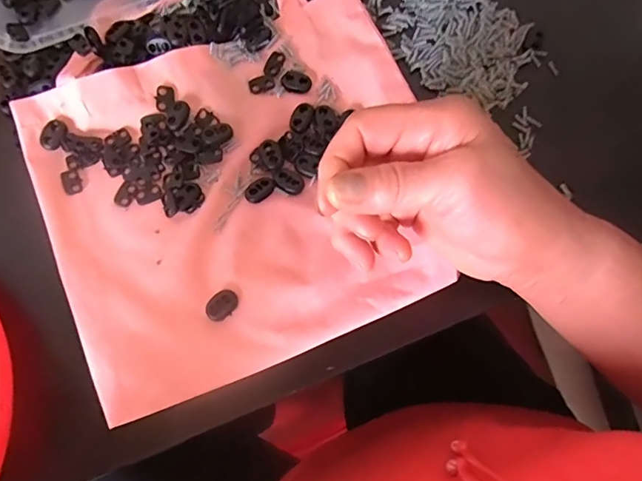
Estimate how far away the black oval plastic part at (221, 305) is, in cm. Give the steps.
Edges: (235, 292), (208, 318)
Actual size ≈ 2.4 cm
Apparent size = sqrt((235 - 208)^2 + (318 - 292)^2) = 37 px
Focal length ≈ 490 px
Depth = focal length * actual size / apparent size = 490 * 2.4 / 37 = 31.8 cm
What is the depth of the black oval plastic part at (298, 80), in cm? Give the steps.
Edges: (280, 81), (311, 81)
Actual size ≈ 2.3 cm
Apparent size = 311 - 280 = 31 px
Depth = focal length * actual size / apparent size = 490 * 2.3 / 31 = 36.4 cm
